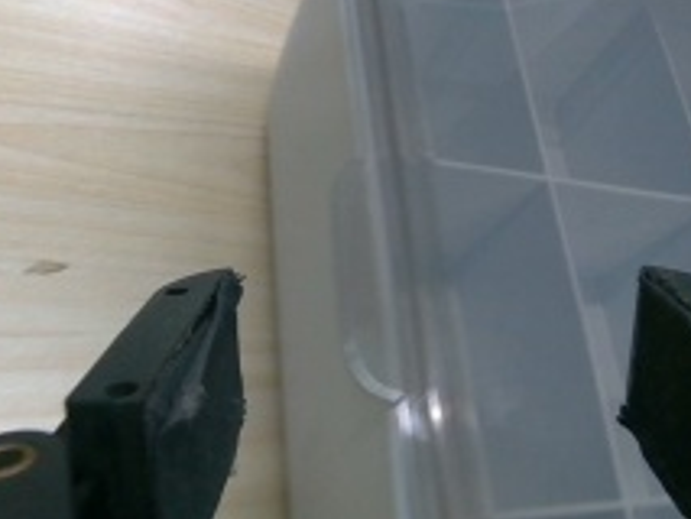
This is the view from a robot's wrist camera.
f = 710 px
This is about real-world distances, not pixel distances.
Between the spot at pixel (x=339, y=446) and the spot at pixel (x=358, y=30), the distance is 8.7 cm.
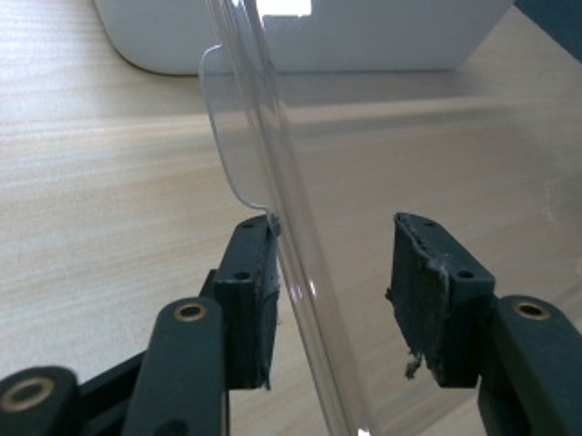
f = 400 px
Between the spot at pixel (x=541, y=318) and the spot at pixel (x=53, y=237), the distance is 15.8 cm.
